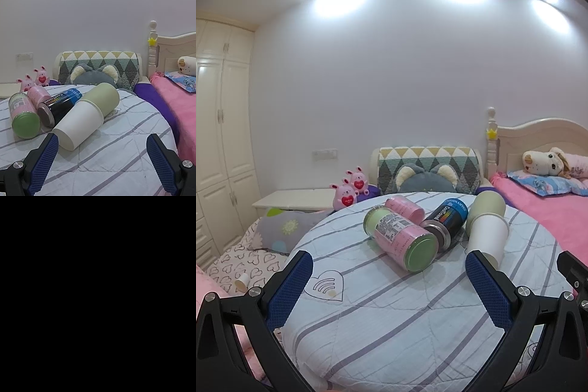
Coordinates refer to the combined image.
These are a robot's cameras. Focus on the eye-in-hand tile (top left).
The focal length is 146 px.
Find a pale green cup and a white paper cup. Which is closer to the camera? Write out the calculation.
Pale green cup: pixel (104, 98), depth: about 33.6 cm
White paper cup: pixel (79, 126), depth: about 24.7 cm
Comparison: 24.7 < 33.6
Closer to the camera: white paper cup
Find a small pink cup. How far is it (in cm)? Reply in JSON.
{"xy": [38, 93], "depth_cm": 37.8}
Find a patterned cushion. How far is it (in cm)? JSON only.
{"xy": [99, 68], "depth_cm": 106.4}
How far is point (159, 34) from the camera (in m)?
1.16
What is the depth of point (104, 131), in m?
0.31
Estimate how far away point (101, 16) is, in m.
1.14
